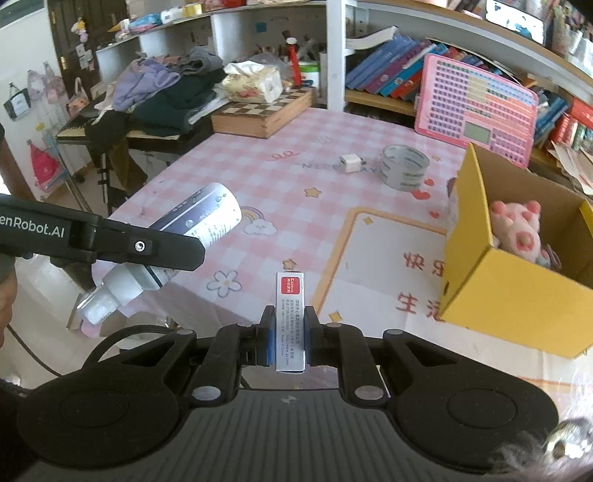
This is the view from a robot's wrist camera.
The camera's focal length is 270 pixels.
<question>Of the yellow cardboard box at pixel (x=492, y=282) and the white charger plug at pixel (x=350, y=163), which sits deeper in the scene?</question>
<answer>the white charger plug</answer>
<question>Need depth of the tissue pack at pixel (x=252, y=85) from the camera.</question>
<answer>~0.538 m</answer>
<question>From the camera's viewpoint, is the pink checked tablecloth at pixel (x=296, y=193) closer in than the pink keyboard toy at pixel (x=477, y=108)?</question>
<answer>yes</answer>
<question>Find the distance between the yellow cardboard box at pixel (x=492, y=282) and the red label at pixel (x=290, y=285).</question>
<answer>~0.193 m</answer>
<question>What depth does the camera see the wooden chessboard box at pixel (x=263, y=111) at?</question>
<answer>~0.546 m</answer>
<question>Tell which is farther away: the pink plush pig at pixel (x=516, y=230) or the red label at pixel (x=290, y=285).</question>
<answer>the pink plush pig</answer>
<question>The surface at (x=238, y=345) — depth?</question>
<answer>~0.086 m</answer>
